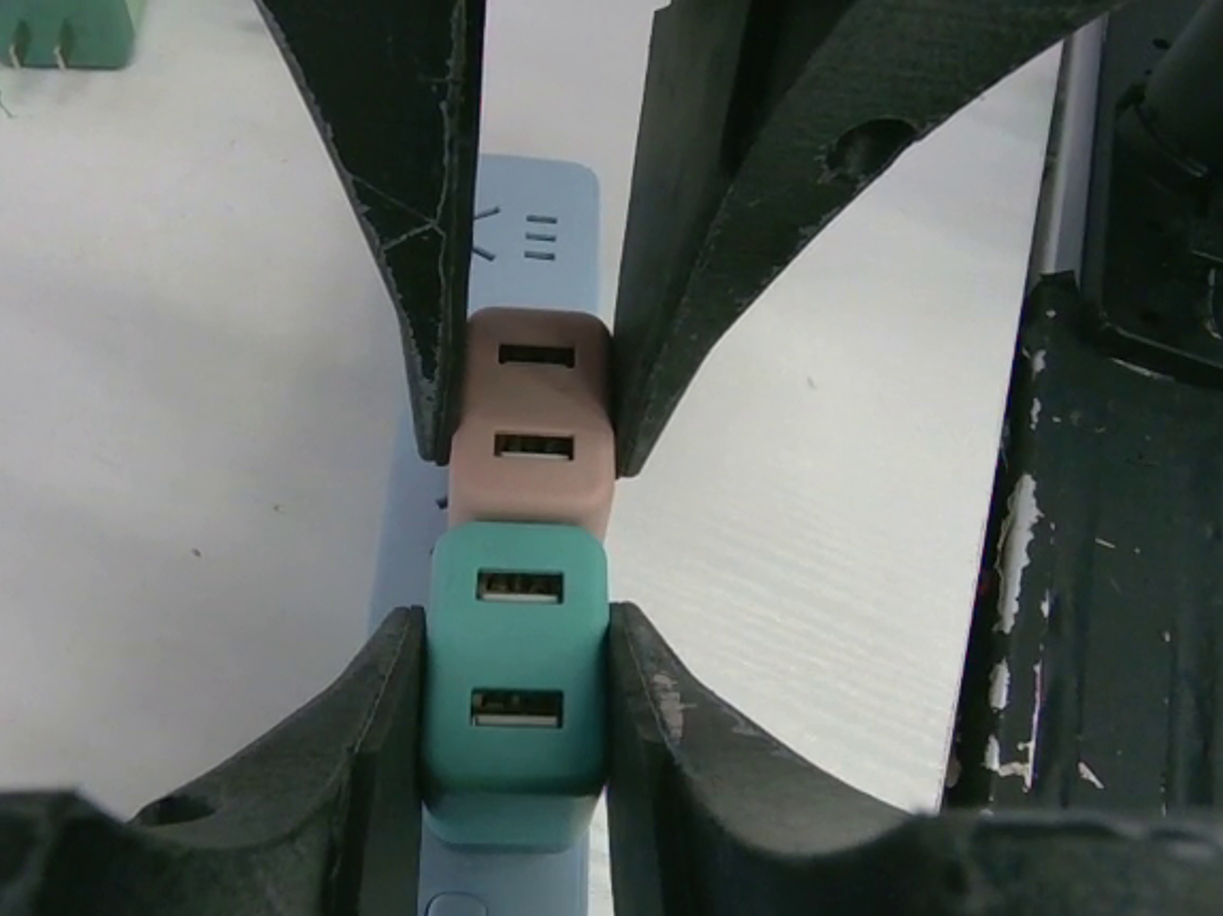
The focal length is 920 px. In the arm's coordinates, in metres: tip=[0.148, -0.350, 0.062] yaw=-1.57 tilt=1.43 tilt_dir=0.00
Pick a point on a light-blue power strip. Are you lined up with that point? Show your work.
Light-blue power strip: pixel (501, 900)
Where the gripper would land, going straight down: (519, 623)
Error right in the image ≈ -0.001 m
Error up in the image ≈ -0.038 m
Image right, in the arm's axes = (cos(yaw), sin(yaw)) = (cos(-1.57), sin(-1.57)) = (0.001, -1.000)
Image up, in the arm's axes = (-sin(yaw), cos(yaw)) = (1.000, 0.001)
Move = error right · image right + error up · image up = -0.001 · (0.001, -1.000) + (-0.038) · (1.000, 0.001) = (-0.038, 0.001) m
Target = tip + move = (0.148, -0.350) + (-0.038, 0.001) = (0.110, -0.349) m
Length of the move = √((-0.038)² + 0.001²) = 0.038 m
Lined up (within 0.02 m)? 0.038 ≥ 0.02, so no
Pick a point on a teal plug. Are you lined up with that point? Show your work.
Teal plug: pixel (514, 680)
Where the gripper would land, going straight down: (519, 623)
Error right in the image ≈ -0.002 m
Error up in the image ≈ -0.018 m
Image right, in the arm's axes = (cos(yaw), sin(yaw)) = (cos(-1.57), sin(-1.57)) = (0.001, -1.000)
Image up, in the arm's axes = (-sin(yaw), cos(yaw)) = (1.000, 0.001)
Move = error right · image right + error up · image up = -0.002 · (0.001, -1.000) + (-0.018) · (1.000, 0.001) = (-0.018, 0.002) m
Target = tip + move = (0.148, -0.350) + (-0.018, 0.002) = (0.130, -0.348) m
Length of the move = √((-0.018)² + 0.002²) = 0.018 m
Lined up (within 0.02 m)? 0.018 < 0.02, so yes
